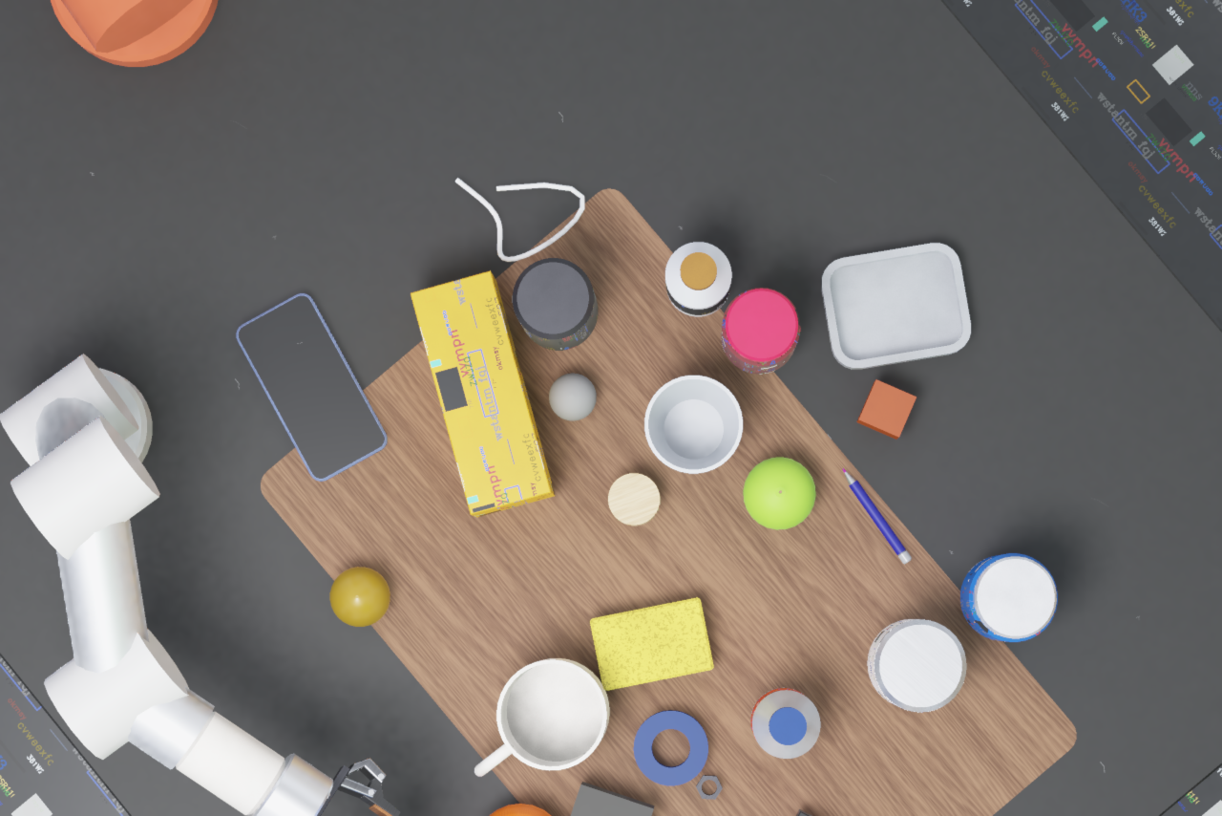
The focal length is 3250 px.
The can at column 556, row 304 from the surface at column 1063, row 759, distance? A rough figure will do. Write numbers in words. Fifty-seven centimetres.
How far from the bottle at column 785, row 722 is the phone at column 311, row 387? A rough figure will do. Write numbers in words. Fifty centimetres.
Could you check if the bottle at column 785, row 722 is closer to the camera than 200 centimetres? No.
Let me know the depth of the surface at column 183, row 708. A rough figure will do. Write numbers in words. Two hundred fifty centimetres.
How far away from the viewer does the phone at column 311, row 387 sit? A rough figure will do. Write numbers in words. Two hundred seventy-three centimetres.
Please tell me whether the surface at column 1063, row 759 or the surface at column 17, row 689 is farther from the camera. The surface at column 17, row 689.
